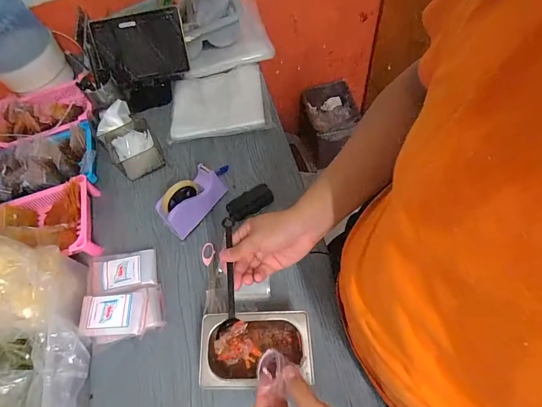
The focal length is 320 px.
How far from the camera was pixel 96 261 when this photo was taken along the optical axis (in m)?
0.672

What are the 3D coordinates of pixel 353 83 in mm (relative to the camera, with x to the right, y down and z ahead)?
(410, -602, 1640)

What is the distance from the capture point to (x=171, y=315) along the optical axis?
629mm

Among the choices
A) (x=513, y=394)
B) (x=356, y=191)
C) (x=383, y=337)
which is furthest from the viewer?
(x=356, y=191)

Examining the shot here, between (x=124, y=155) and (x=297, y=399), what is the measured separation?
27.18 inches

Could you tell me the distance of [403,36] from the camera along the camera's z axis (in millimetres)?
1340

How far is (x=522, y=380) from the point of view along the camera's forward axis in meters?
0.211

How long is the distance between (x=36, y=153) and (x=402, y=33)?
4.533 ft

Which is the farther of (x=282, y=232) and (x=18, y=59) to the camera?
(x=18, y=59)

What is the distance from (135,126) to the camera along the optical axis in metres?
0.805

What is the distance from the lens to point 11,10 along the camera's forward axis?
83.4 centimetres

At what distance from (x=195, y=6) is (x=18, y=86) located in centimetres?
61.2

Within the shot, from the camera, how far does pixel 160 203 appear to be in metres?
0.666

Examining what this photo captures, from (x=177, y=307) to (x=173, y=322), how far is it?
0.106 ft

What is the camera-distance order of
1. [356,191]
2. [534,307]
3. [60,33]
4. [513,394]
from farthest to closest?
[60,33] → [356,191] → [513,394] → [534,307]

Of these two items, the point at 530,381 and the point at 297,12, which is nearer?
the point at 530,381

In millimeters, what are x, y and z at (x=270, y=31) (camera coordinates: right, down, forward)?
(-5, -676, 1260)

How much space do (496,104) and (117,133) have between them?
31.60 inches

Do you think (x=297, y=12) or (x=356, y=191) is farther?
(x=297, y=12)

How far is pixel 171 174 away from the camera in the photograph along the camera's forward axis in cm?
80.3

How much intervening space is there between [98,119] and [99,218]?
29.5cm

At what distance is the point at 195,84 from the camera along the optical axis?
916mm

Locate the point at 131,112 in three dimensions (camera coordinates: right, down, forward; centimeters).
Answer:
(-41.4, -26.9, 91.4)
